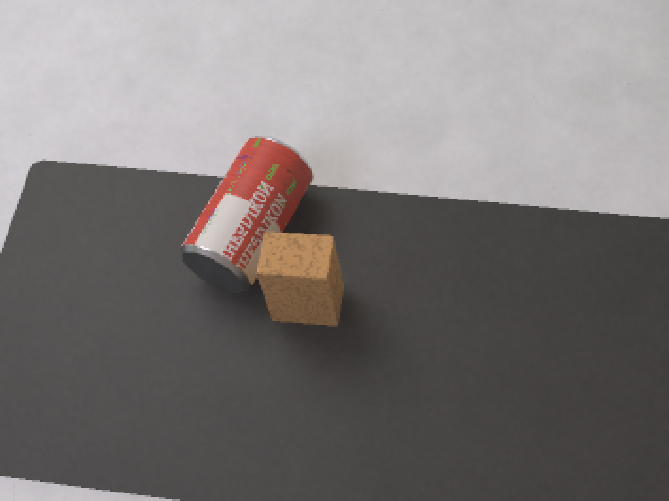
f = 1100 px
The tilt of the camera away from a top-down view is 29 degrees.
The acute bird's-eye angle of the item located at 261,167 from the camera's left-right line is 64 degrees.
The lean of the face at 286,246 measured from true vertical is 90 degrees.
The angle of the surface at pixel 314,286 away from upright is 2 degrees.
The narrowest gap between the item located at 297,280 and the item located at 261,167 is 10 mm.
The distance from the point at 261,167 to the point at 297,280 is 120 mm.
